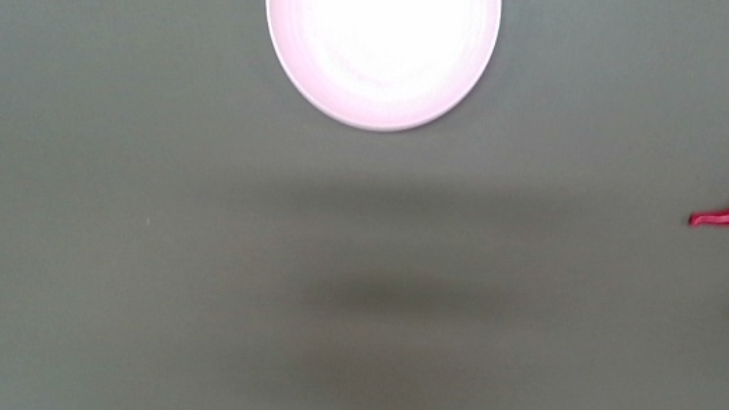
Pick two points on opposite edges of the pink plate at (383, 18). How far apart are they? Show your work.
Real span ~ 19.6 cm
Edge pixels: (268, 26), (498, 26)
Span in the image = 498 - 268 = 230 px
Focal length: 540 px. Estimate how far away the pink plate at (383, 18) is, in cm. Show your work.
Distance = focal length * real span / span in the image = 540 * 19.6 / 230 = 46.0 cm
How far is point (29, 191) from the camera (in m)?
0.536
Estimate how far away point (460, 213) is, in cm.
52.0
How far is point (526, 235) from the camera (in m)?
0.524
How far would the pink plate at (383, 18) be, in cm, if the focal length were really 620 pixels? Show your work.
Distance = focal length * real span / span in the image = 620 * 19.6 / 230 = 52.8 cm
